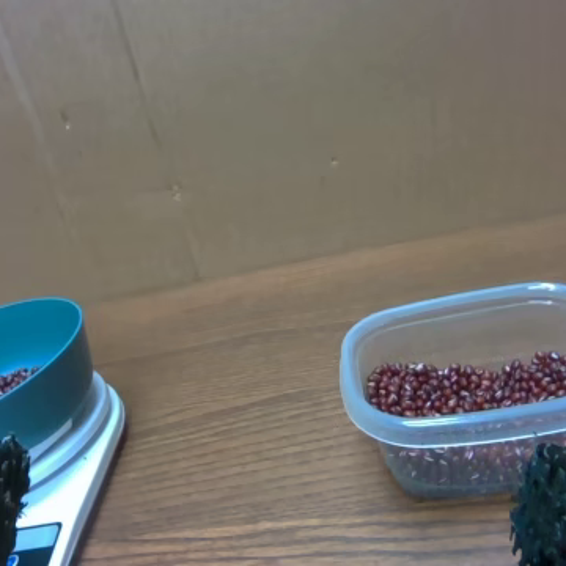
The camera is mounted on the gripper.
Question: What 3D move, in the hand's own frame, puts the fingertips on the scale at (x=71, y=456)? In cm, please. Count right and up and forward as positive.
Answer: [-14.5, -18.5, 19.6]

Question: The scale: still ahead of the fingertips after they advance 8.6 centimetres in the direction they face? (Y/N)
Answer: Y.

